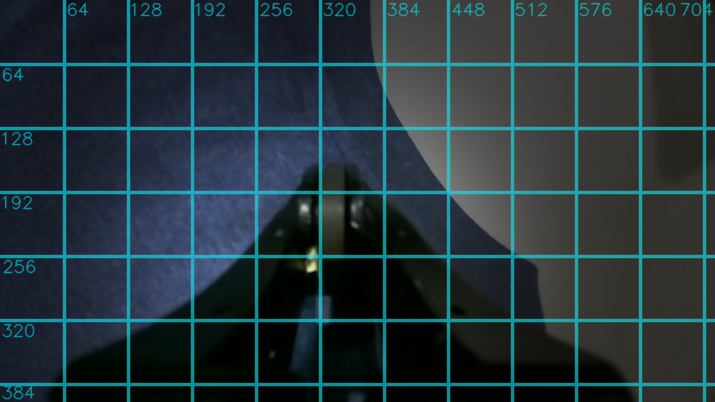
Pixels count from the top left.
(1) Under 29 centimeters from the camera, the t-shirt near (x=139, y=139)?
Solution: Yep
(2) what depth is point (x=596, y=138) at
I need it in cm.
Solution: 12.6 centimeters, roughly.
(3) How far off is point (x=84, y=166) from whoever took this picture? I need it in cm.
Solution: It's 12.2 centimeters away.
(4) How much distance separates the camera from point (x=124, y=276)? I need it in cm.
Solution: 11.5 centimeters or so.
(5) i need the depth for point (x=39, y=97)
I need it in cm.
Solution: Somewhere near 12.0 centimeters.
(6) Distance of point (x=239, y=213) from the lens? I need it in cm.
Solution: 12.0 centimeters or so.
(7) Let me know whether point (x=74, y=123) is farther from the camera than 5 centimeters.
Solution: Yep
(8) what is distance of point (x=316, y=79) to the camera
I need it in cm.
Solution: Roughly 12.6 centimeters.
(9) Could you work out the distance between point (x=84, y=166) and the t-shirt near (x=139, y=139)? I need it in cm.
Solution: Estimated: 2.4 centimeters.
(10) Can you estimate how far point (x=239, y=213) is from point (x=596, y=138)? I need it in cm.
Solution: 14.8 centimeters or so.
